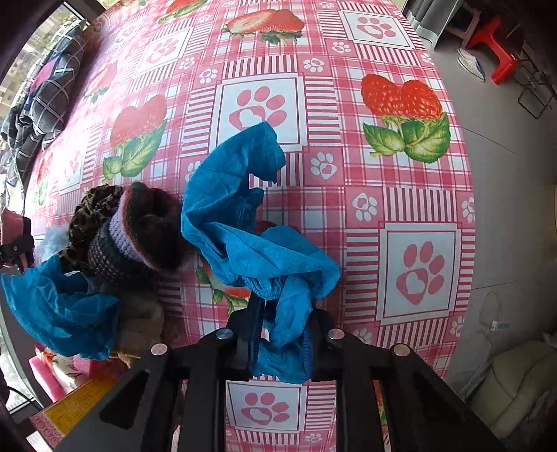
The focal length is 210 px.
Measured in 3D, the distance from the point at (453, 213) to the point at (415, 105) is 9.4cm.
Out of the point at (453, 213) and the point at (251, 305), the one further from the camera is the point at (453, 213).
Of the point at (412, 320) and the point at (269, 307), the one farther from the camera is the point at (412, 320).
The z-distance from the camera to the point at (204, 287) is 14.8cm.
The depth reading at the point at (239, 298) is 14.7cm.
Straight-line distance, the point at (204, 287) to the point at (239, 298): 2.8cm.
